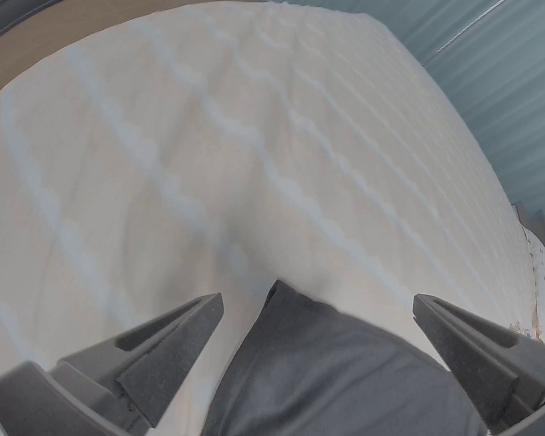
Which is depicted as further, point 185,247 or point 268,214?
point 268,214

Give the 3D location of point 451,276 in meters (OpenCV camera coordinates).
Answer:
(0.263, 0.097, 0.239)

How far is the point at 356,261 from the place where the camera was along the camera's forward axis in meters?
0.18

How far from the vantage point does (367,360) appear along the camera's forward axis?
147 mm

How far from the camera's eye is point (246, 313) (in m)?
0.14

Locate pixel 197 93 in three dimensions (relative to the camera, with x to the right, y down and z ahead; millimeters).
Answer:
(-72, -111, 170)

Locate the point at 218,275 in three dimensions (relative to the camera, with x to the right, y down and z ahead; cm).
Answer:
(-3.6, 3.8, 13.8)

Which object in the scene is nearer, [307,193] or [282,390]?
[282,390]

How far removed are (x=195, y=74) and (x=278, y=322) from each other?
0.23 meters

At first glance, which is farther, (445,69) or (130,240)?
(445,69)

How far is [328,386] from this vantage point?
131 mm

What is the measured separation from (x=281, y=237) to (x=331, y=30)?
1.552 feet

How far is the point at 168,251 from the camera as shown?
13.3 centimetres

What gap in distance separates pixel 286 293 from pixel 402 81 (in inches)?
23.31

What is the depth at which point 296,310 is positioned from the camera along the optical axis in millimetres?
140

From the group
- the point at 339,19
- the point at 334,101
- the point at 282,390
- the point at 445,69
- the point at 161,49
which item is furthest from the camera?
the point at 445,69

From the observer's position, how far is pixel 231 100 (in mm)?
182

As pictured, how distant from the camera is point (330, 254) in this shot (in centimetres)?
17.6

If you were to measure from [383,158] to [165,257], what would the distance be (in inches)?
10.75

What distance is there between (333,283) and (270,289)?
5.6 centimetres

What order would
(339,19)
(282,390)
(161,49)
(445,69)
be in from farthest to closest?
(445,69), (339,19), (161,49), (282,390)

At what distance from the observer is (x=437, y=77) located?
0.81 meters

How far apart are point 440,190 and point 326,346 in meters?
0.34
